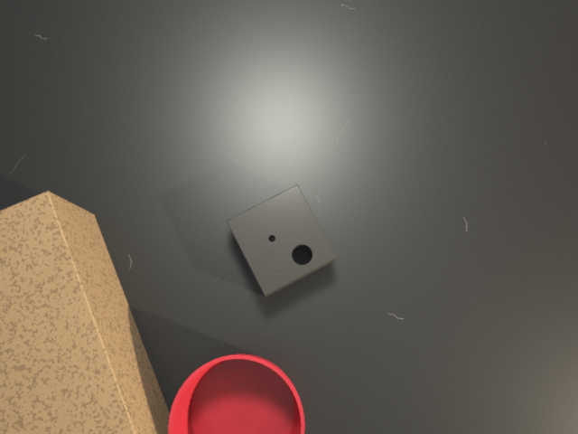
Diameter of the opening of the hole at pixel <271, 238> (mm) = 5
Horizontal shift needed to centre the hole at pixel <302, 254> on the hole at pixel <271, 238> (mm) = 26
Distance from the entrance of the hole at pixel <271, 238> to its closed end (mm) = 9
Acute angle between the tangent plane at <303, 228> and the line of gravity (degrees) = 90
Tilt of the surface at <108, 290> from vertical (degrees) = 0
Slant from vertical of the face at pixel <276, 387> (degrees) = 90
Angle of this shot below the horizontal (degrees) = 79
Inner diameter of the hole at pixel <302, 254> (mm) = 16
